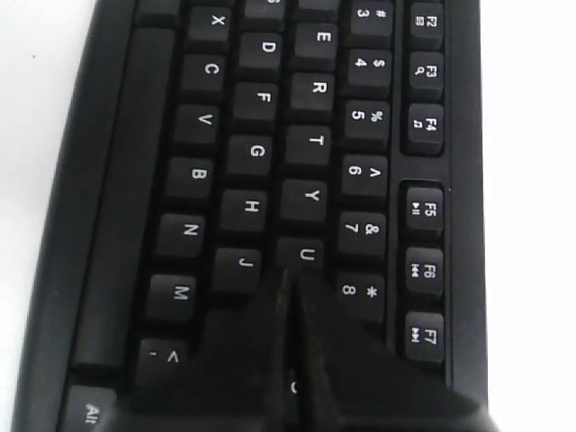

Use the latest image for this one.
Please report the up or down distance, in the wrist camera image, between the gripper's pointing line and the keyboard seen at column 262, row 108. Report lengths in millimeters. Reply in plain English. Offset is 50 mm up.
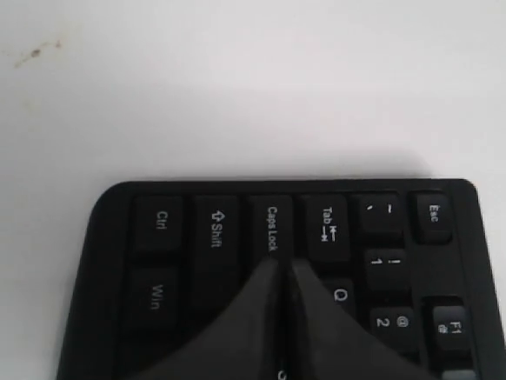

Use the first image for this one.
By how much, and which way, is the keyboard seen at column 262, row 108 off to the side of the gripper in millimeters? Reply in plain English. Looks like 9 mm left.
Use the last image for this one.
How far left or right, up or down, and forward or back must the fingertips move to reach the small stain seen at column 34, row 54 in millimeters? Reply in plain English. It's 103 mm left, 64 mm up and 92 mm forward.
